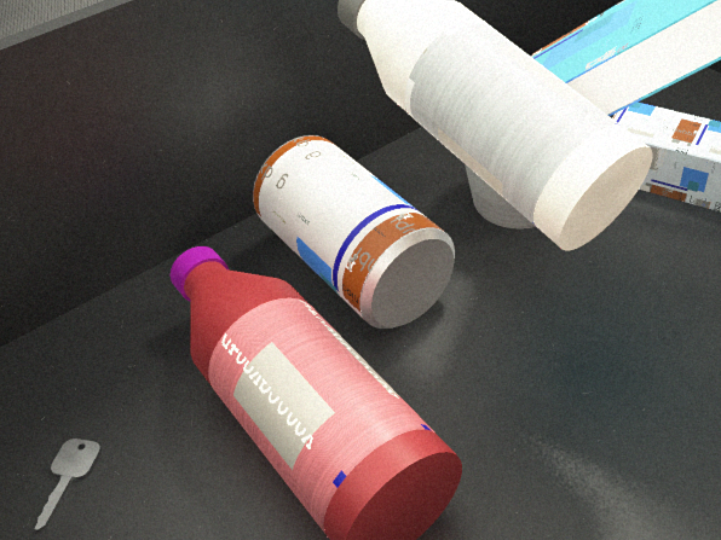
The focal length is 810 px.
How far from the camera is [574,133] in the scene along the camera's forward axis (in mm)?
317

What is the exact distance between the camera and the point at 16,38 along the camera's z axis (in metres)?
0.407

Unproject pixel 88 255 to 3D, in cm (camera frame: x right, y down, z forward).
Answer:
(-16.1, -0.9, 49.4)

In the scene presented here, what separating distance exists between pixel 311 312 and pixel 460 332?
97 millimetres

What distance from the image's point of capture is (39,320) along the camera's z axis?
499 millimetres

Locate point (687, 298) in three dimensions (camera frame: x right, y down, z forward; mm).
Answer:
(189, 17, 461)

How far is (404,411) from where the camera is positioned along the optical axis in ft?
1.188

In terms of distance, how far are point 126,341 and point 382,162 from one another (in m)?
0.214

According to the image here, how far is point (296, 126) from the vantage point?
53.3 cm

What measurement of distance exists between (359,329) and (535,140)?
18.7cm

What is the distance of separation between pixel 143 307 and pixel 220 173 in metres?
0.096

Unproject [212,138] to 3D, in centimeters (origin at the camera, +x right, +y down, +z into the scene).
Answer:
(-9.0, -8.0, 50.0)

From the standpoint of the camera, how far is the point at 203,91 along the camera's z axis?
0.478 metres

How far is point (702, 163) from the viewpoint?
0.491 m

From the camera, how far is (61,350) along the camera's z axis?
1.594 ft

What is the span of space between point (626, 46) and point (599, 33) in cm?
7.3

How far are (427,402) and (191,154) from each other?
0.207m

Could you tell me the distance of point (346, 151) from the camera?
0.572 metres
